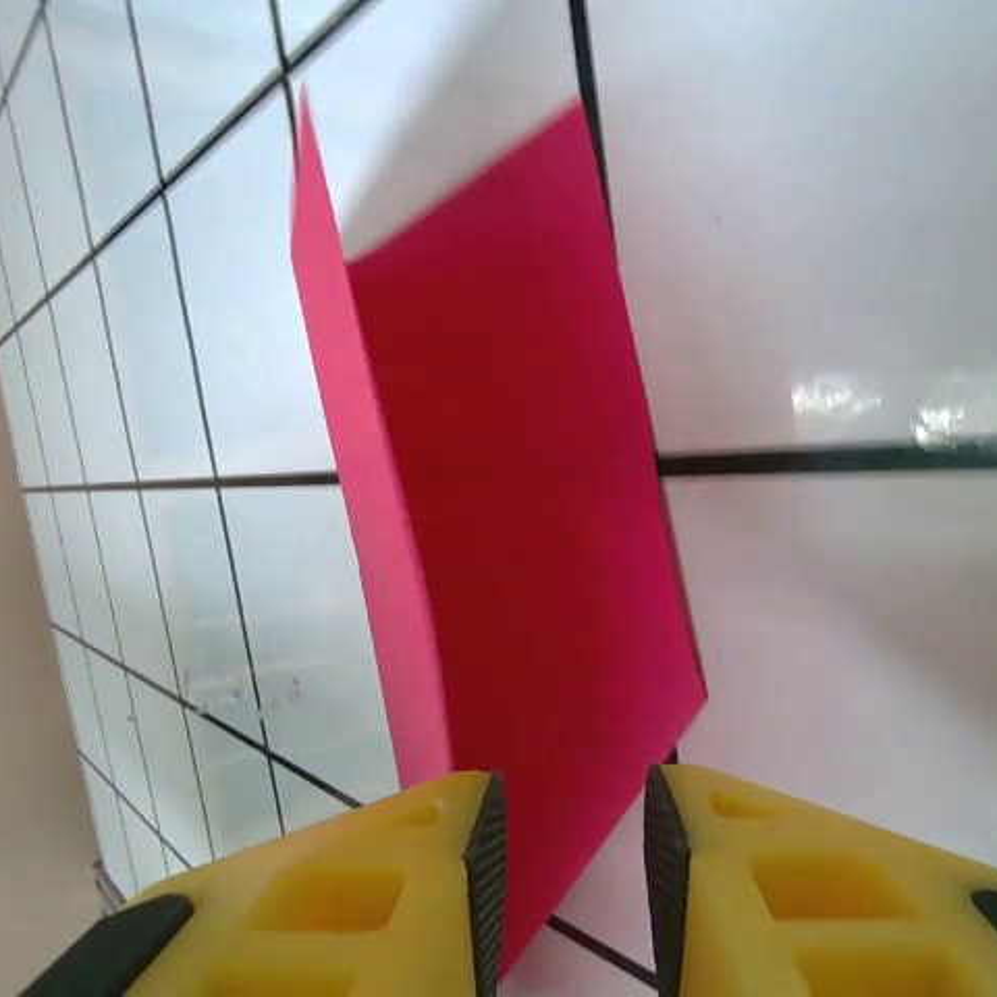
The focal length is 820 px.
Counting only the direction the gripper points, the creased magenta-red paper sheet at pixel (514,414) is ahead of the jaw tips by 66 mm.
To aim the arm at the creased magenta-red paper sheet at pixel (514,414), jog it 10 mm left and 24 mm up.
